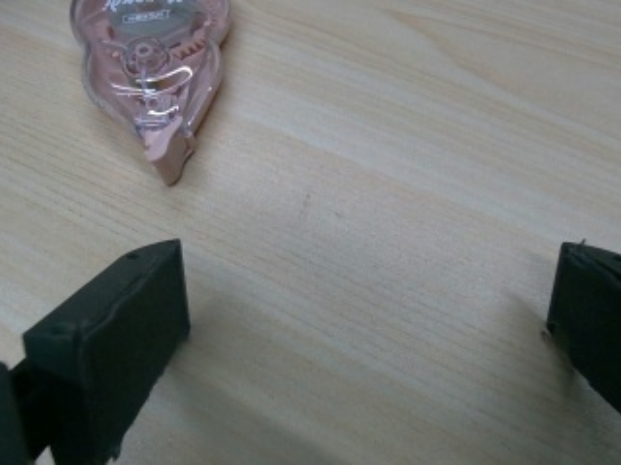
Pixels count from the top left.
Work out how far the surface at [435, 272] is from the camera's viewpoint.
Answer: 104 mm.
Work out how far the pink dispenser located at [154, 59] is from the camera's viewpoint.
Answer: 131 mm.
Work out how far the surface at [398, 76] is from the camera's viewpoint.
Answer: 137 mm.
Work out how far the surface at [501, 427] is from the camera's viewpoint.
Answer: 87 mm.
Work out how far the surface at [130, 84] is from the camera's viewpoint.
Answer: 125 mm.
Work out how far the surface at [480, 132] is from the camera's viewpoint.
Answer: 125 mm.
